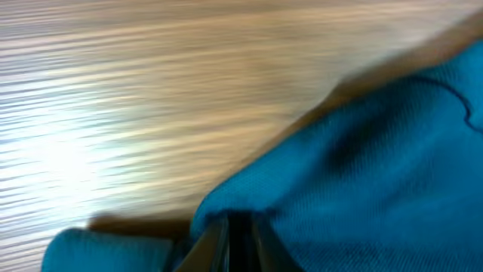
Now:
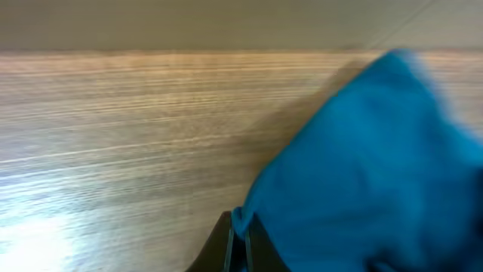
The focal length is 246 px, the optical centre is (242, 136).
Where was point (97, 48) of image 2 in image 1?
out of view
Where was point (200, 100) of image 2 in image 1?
out of view
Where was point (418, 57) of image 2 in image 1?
out of view
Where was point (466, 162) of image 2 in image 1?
out of view
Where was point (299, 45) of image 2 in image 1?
out of view
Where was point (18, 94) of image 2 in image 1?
out of view
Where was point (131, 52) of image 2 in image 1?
out of view
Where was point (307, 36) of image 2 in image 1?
out of view
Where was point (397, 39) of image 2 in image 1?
out of view
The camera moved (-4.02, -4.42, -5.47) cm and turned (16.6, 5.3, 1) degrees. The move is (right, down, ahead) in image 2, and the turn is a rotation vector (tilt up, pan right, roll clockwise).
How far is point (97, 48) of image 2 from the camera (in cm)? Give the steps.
Same point in image 1: out of view, so can't triangulate
Depth ≈ 15.4 cm
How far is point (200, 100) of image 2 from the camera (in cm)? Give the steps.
Same point in image 1: out of view, so can't triangulate
Depth ≈ 16.4 cm
